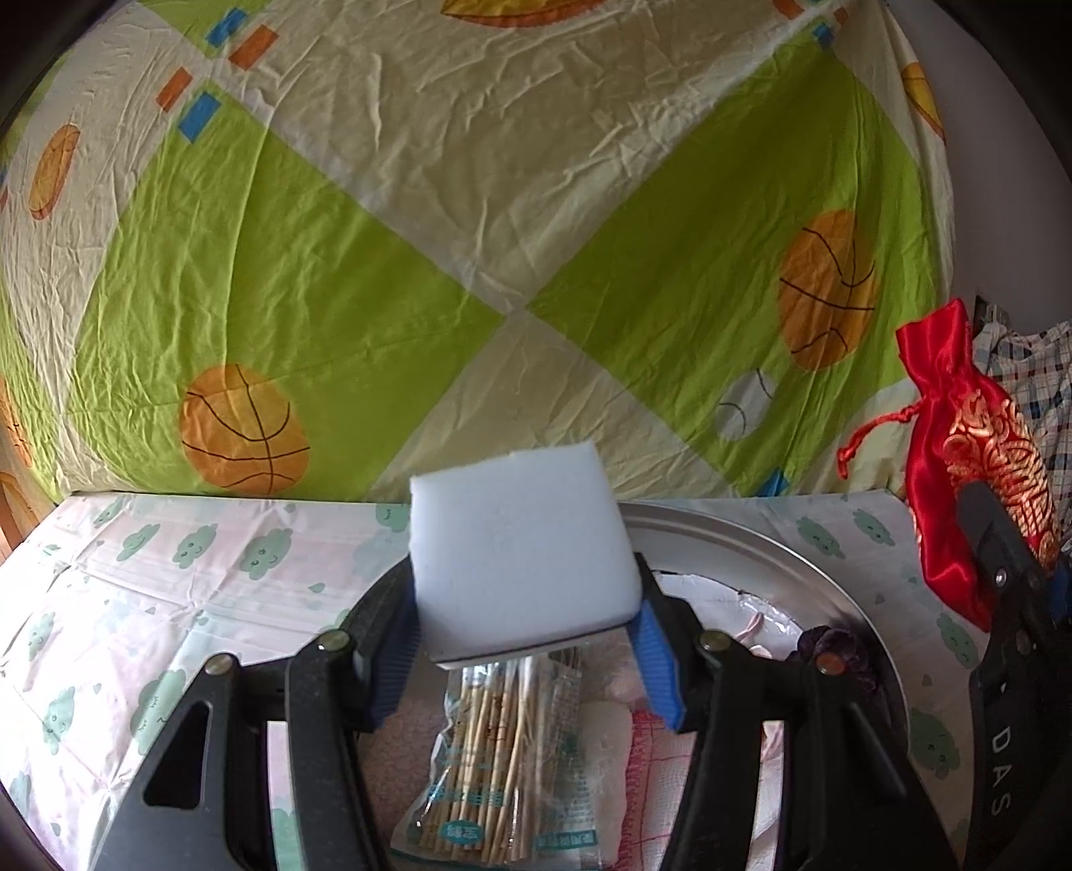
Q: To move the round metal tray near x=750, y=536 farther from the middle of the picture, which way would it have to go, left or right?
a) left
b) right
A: b
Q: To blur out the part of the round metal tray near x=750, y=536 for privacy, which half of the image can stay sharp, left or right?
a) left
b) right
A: a
